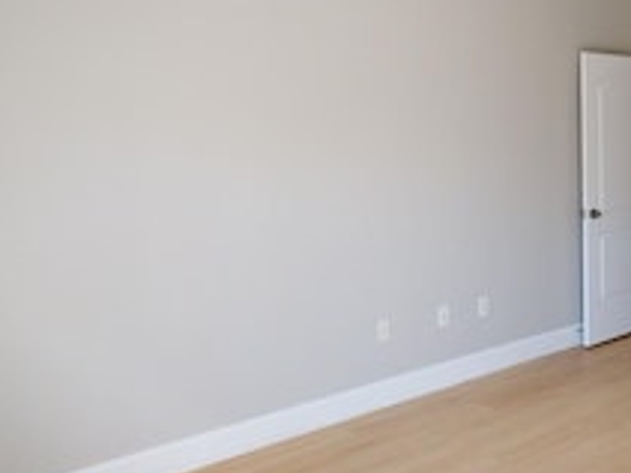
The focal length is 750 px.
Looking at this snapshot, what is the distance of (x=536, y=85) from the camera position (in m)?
4.53

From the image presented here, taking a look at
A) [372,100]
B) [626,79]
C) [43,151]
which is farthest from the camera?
[626,79]

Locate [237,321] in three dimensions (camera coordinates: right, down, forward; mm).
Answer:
(-302, 367, 3745)

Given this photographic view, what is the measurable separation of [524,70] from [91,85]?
2.48 m

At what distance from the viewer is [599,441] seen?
11.4 feet

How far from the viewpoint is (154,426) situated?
3.61 metres

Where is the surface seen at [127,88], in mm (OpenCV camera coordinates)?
(-732, -634, 3369)

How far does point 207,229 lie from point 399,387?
4.59ft

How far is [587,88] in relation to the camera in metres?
4.64

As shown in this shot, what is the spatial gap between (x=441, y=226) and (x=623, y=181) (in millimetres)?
1563

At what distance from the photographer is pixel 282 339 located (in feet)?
12.7

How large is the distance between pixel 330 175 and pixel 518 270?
1.49 metres

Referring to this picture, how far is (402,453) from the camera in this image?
11.9 ft

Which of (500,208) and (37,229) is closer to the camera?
(37,229)

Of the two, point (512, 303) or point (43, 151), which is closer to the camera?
point (43, 151)

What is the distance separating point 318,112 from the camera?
12.6 ft

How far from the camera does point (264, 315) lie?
12.5 ft

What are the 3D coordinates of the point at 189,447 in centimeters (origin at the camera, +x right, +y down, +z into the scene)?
(-48, 89, 369)

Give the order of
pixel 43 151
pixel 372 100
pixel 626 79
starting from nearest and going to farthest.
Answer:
pixel 43 151 → pixel 372 100 → pixel 626 79

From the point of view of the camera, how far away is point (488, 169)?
14.5ft

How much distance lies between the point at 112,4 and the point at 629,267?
367cm

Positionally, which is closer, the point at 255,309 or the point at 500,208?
the point at 255,309

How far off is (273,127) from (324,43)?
50cm
